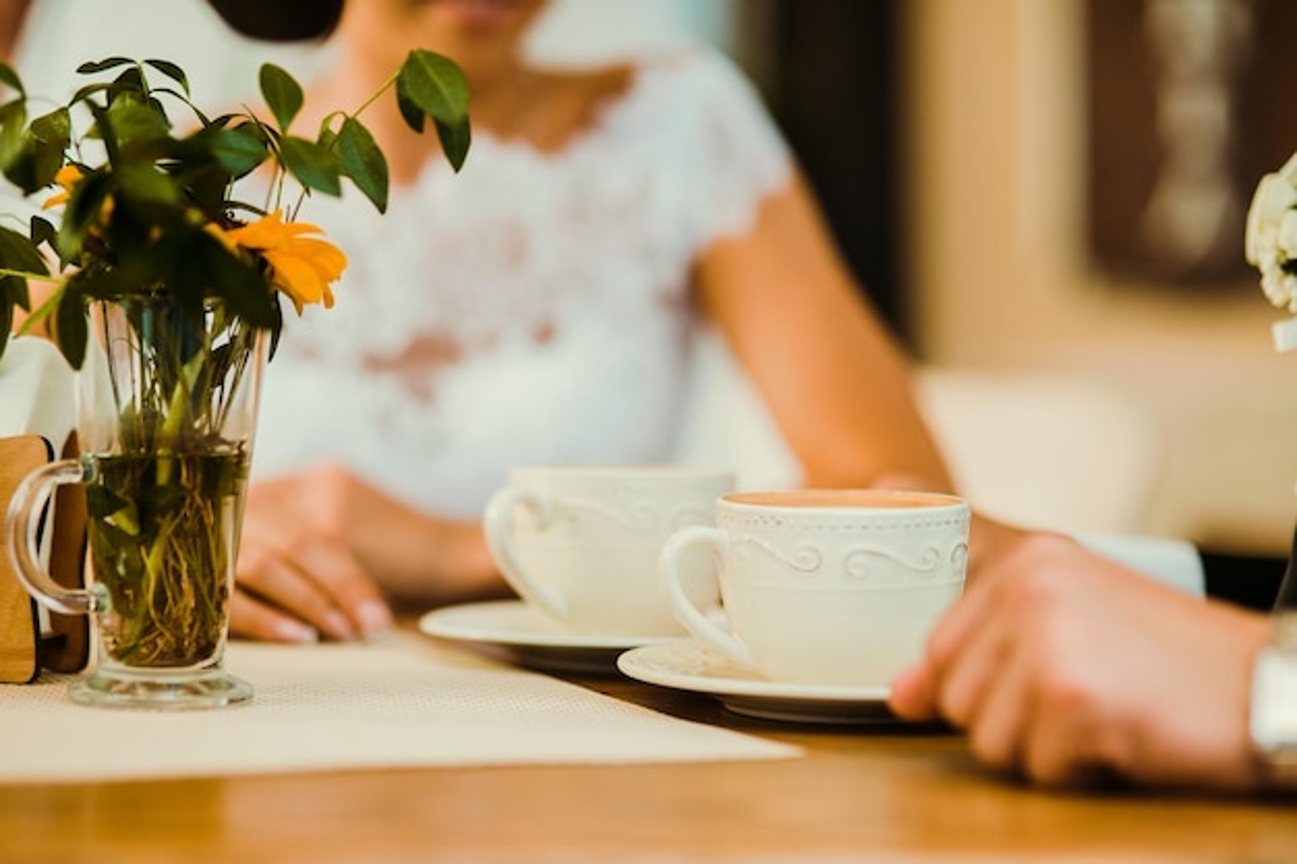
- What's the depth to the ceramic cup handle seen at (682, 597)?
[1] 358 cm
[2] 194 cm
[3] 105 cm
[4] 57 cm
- [3] 105 cm
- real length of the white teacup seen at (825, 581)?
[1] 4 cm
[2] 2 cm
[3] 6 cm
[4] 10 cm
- [4] 10 cm
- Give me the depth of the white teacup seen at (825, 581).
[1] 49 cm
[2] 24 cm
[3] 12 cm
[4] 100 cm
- [4] 100 cm
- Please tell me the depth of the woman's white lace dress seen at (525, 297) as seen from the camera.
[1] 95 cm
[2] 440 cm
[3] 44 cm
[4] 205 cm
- [4] 205 cm
